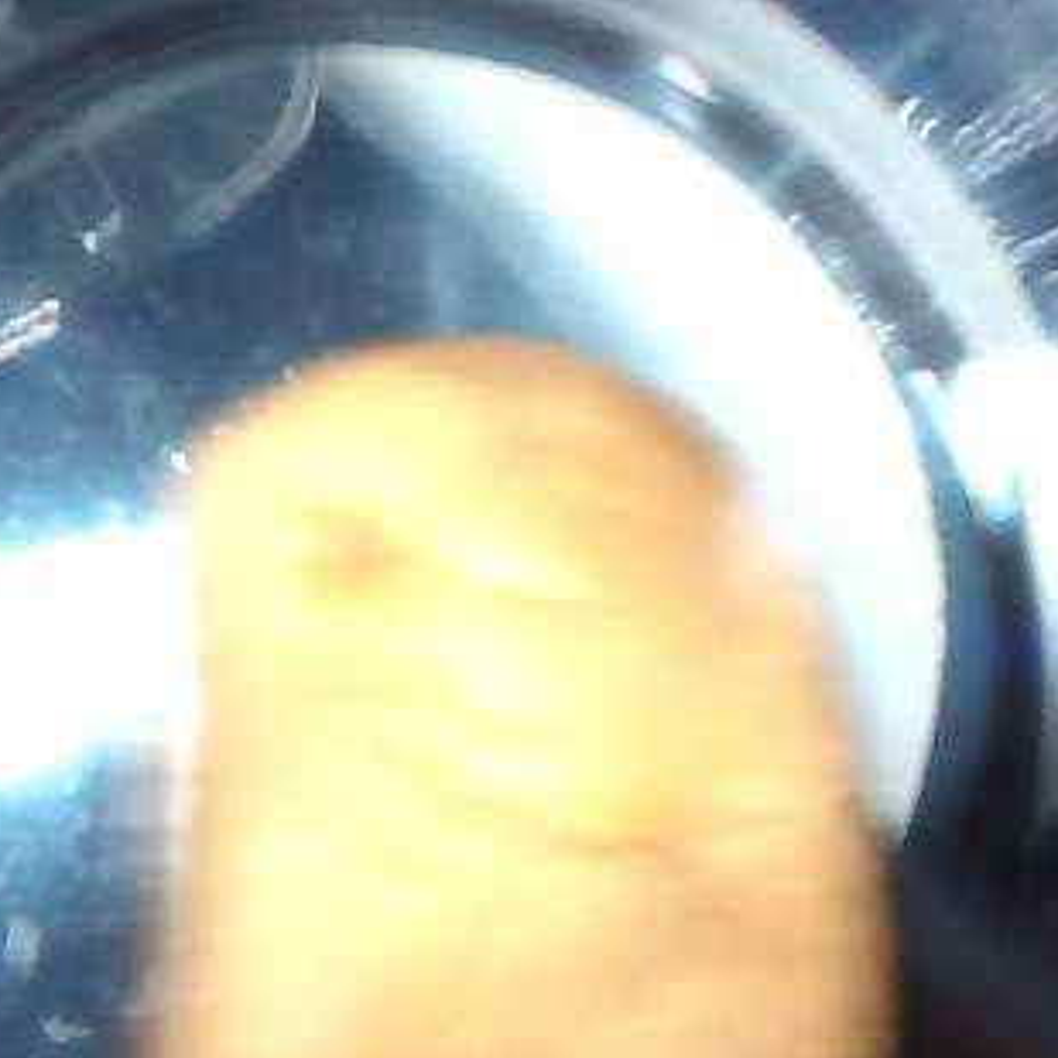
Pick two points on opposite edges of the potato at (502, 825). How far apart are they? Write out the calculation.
True size ≈ 4.1 cm
Edges: (196, 825), (864, 825)
Size in pixels = 864 - 196 = 668 px
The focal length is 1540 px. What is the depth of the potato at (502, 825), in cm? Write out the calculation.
Distance from the camera = focal length * true size / size in pixels = 1540 * 4.1 / 668 = 9.5 cm
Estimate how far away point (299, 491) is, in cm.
10.3
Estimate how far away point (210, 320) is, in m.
0.158
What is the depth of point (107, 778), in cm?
15.8
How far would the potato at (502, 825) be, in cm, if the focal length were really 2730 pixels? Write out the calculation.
Distance from the camera = focal length * true size / size in pixels = 2730 * 4.1 / 668 = 16.8 cm
